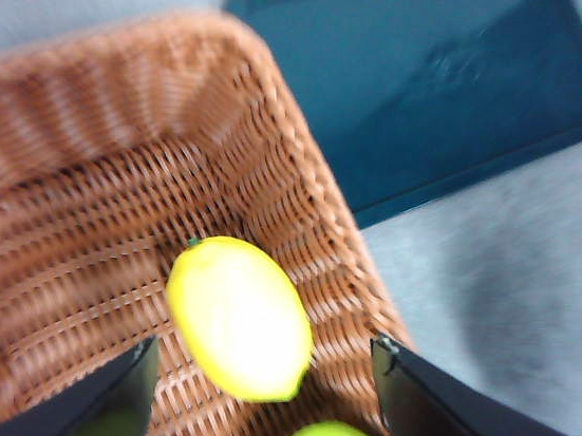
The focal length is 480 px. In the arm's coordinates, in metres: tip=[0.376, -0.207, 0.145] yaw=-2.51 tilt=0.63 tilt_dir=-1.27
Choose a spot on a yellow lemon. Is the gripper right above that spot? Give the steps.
Yellow lemon: at (239, 318)
Going straight down, the gripper lands at: (230, 357)
Gap right in the picture ≈ 0.003 m
Gap up in the picture ≈ 0.016 m
Picture right, in the arm's axes = (cos(yaw), sin(yaw)) = (cos(-2.51), sin(-2.51)) = (-0.807, -0.590)
Picture up, in the arm's axes = (-sin(yaw), cos(yaw)) = (0.590, -0.807)
Move = gap right × picture right + gap up × picture up = 0.003 × (-0.807, -0.590) + 0.016 × (0.590, -0.807) = (0.007, -0.015) m
Goal = tip + move = (0.376, -0.207) + (0.007, -0.015) = (0.383, -0.222) m
Distance to move = √(0.007² + (-0.015)²) = 0.017 m
Lined up (within 0.02 m)? 0.017 < 0.02, so yes
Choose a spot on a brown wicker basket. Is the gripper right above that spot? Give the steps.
Brown wicker basket: at (80, 190)
Going straight down, the gripper lands at: (230, 357)
Gap right in the picture ≈ -0.070 m
Gap up in the picture ≈ 0.085 m
Picture right, in the arm's axes = (cos(yaw), sin(yaw)) = (cos(-2.51), sin(-2.51)) = (-0.807, -0.590)
Picture up, in the arm's axes = (-sin(yaw), cos(yaw)) = (0.590, -0.807)
Move = gap right × picture right + gap up × picture up = -0.070 × (-0.807, -0.590) + 0.085 × (0.590, -0.807) = (0.107, -0.027) m
Goal = tip + move = (0.376, -0.207) + (0.107, -0.027) = (0.483, -0.234) m
Distance to move = √(0.107² + (-0.027)²) = 0.110 m
Lined up (within 0.02 m)? 0.110 ≥ 0.02, so no
